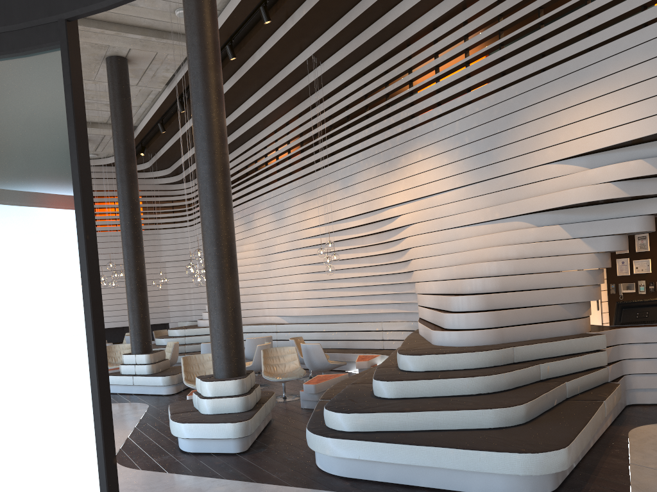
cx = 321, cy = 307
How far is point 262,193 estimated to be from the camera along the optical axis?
1324 cm

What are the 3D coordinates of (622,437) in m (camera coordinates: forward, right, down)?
(5.41, 2.87, 1.25)

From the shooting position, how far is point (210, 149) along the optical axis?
624 cm

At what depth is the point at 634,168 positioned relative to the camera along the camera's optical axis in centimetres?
576

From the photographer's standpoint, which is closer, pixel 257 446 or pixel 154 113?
pixel 257 446

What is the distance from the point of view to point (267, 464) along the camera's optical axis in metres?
5.38

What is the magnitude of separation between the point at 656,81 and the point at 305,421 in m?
5.21

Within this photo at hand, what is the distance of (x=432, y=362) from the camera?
18.1 ft

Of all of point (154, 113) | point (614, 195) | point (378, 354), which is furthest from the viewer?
point (154, 113)

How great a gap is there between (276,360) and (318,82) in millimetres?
5219

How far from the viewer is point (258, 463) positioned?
5.45m

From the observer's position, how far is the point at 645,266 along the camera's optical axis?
8.56m

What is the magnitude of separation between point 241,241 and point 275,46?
5.87 m

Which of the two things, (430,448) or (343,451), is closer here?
(430,448)

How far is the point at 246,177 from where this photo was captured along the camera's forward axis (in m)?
14.1

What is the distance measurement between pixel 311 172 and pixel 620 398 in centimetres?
724

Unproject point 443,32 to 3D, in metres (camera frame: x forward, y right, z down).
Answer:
(7.88, 1.70, -3.82)

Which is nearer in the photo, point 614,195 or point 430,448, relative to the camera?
point 430,448

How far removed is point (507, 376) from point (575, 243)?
210 centimetres

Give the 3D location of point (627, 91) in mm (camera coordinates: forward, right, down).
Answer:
(5667, 3064, -2166)

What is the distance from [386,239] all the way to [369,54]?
9.93 feet

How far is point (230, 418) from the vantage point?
19.4 feet

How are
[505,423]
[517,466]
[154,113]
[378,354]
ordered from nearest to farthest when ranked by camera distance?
[517,466], [505,423], [378,354], [154,113]
